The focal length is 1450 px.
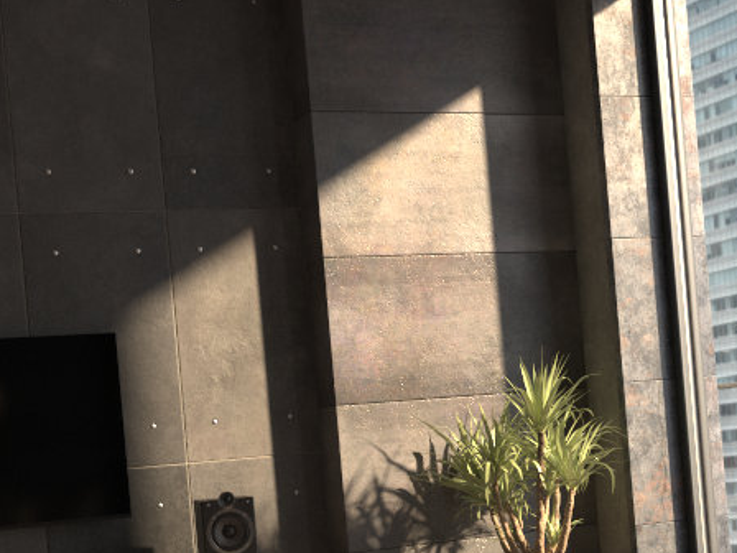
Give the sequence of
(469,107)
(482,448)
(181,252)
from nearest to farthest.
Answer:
1. (482,448)
2. (181,252)
3. (469,107)

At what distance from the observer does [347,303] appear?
19.6 ft

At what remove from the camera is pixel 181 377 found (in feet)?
19.2

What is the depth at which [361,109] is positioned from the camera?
20.0 feet

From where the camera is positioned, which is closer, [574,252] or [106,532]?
[106,532]

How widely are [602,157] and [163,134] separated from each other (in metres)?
1.81

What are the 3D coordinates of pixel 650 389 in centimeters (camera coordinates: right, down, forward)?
(119, 47, 610)

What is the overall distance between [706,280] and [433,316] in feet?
3.72

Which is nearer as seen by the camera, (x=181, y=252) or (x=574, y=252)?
(x=181, y=252)

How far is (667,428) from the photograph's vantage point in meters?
6.10

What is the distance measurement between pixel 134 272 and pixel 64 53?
89 centimetres

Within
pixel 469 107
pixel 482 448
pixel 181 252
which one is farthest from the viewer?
pixel 469 107

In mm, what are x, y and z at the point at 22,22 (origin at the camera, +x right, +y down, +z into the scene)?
(-1337, -970, 5789)

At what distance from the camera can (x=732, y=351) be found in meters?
5.86

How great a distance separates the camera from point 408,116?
6190 mm

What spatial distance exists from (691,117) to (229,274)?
79.0 inches

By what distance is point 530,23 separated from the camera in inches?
255

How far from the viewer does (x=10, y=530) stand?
18.0ft

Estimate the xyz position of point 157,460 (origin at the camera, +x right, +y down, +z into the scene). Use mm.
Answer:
(-842, 730, 5748)

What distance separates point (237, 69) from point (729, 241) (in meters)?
2.12

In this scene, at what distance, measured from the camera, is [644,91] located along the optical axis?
20.6 feet

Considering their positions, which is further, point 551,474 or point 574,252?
point 574,252

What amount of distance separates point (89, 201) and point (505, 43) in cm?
193
